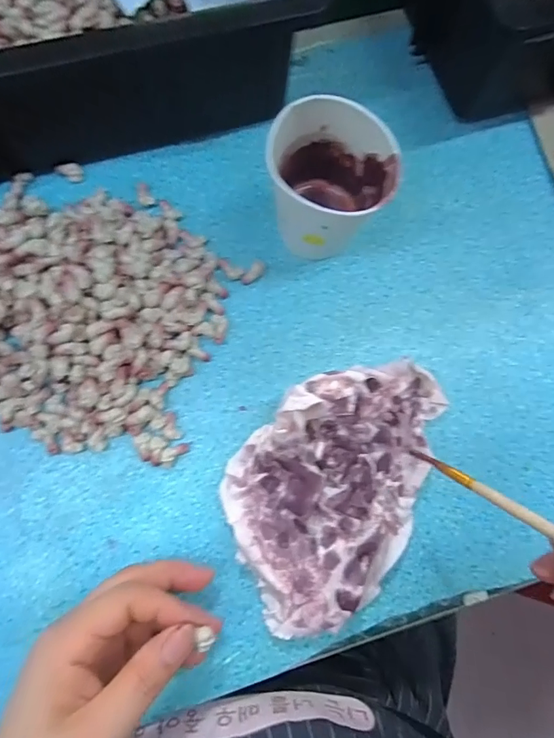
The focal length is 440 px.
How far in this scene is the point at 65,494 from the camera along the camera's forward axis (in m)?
0.28

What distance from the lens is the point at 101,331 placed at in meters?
0.27

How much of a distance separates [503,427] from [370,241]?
16.3 centimetres

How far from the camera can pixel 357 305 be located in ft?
1.02

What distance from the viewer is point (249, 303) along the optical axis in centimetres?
30.8

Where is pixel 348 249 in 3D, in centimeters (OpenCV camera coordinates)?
(5.2, -8.7, 31.9)

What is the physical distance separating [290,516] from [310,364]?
103mm

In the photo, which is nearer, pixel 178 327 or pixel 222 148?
pixel 178 327

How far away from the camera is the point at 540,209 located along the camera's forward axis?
32.9 centimetres

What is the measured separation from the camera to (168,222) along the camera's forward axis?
0.31 meters

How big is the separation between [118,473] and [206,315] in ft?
0.39

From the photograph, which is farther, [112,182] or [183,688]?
[112,182]

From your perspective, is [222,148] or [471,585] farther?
[222,148]

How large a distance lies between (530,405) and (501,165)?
0.597 feet

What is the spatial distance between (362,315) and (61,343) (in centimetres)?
19.9

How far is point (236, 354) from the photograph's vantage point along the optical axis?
0.30 m

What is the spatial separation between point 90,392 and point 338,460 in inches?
6.33

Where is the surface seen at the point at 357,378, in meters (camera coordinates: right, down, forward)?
(0.049, 0.006, 0.264)

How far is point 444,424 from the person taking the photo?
306 millimetres

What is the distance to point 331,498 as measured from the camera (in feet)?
0.92

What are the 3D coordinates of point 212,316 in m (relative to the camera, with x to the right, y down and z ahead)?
(-0.044, -0.036, 0.299)
